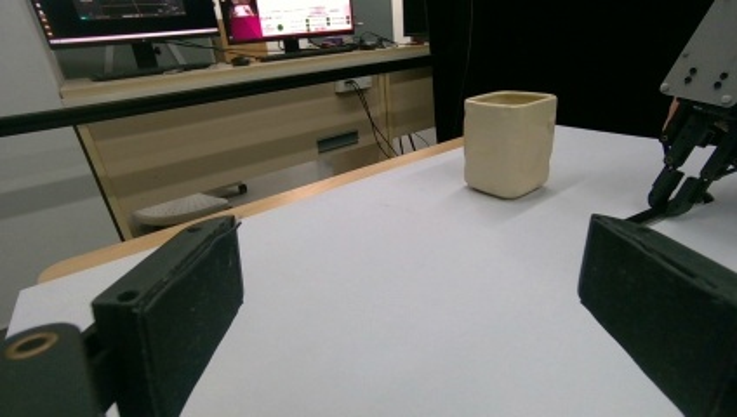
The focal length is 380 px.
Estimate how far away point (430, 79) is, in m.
1.86
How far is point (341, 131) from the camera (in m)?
1.70
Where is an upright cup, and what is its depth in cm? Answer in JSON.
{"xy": [508, 145], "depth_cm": 40.2}
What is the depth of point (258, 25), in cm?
170.7
